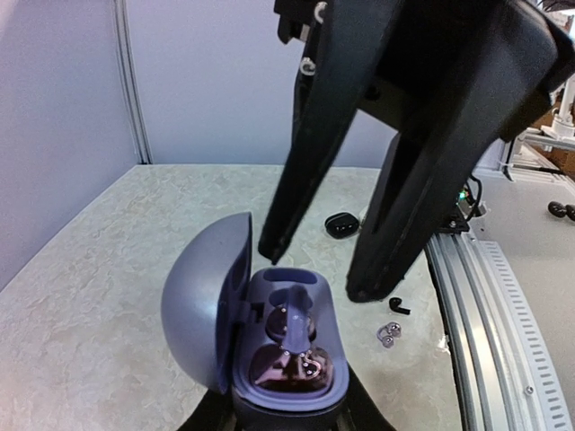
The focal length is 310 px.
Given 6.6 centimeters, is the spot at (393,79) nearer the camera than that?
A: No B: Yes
A: No
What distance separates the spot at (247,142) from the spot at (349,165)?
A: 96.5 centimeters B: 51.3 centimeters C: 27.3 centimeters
C: 27.3 centimeters
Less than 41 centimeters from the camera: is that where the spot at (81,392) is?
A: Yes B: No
A: Yes
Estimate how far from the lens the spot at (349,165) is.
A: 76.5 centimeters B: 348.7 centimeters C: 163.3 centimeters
A: 76.5 centimeters
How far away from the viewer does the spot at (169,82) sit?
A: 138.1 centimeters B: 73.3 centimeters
B: 73.3 centimeters
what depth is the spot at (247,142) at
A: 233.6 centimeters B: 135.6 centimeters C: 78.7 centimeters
C: 78.7 centimeters
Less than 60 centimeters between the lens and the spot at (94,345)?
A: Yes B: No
A: Yes
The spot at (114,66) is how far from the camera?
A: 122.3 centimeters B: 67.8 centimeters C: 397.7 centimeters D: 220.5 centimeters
B: 67.8 centimeters
